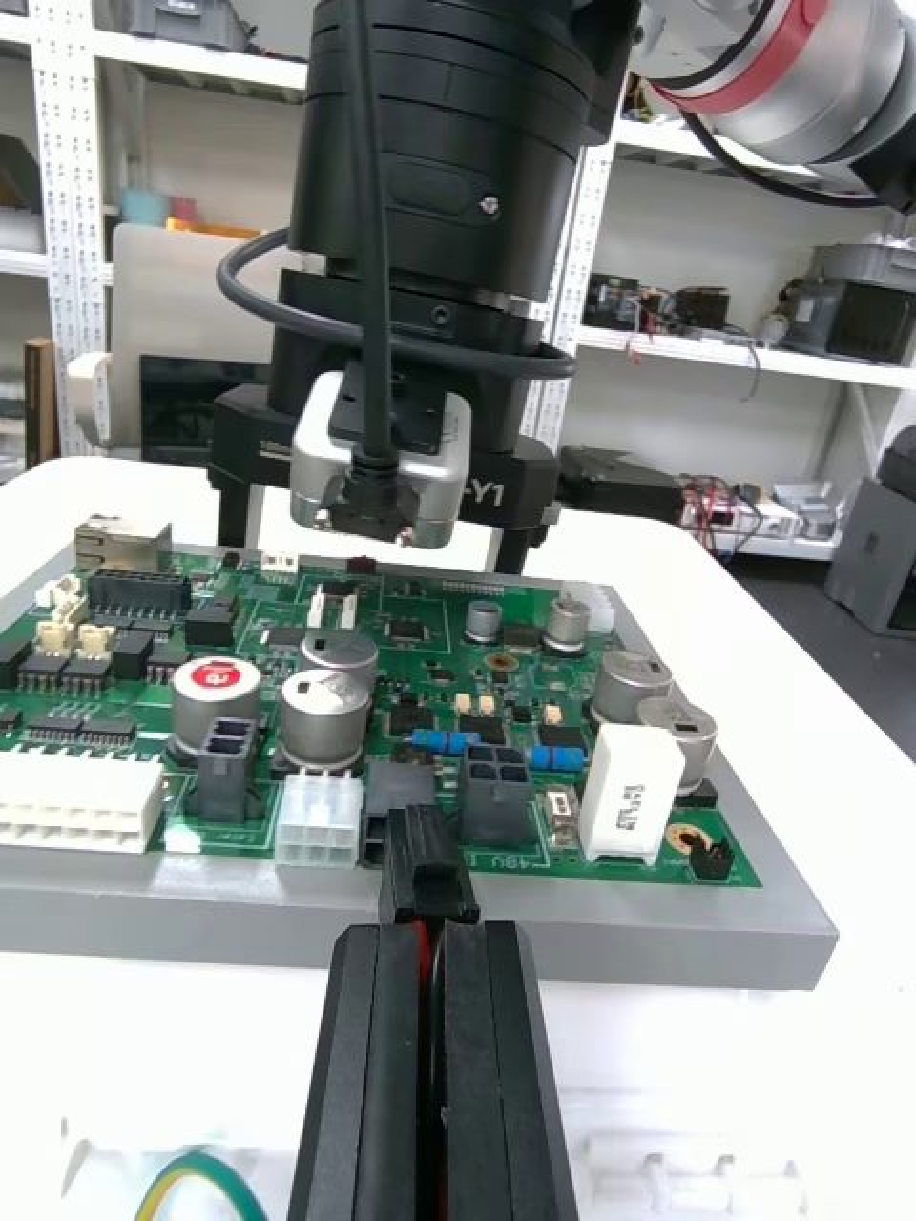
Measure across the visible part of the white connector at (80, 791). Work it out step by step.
Real span ≈ 1.6 cm
Edges: (77, 849), (83, 756)
Apparent span = √((83 − 77)² + (849 − 756)²) = 93 px
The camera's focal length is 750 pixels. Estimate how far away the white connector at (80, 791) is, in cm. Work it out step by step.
Depth = focal length × real span ÷ apparent span = 750 × 1.6 ÷ 93 = 12.9 cm
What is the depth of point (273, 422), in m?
0.233
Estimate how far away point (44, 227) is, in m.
2.013
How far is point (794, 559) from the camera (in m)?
2.720
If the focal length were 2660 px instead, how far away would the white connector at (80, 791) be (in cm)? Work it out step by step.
Depth = focal length × real span ÷ apparent span = 2660 × 1.6 ÷ 93 = 45.8 cm
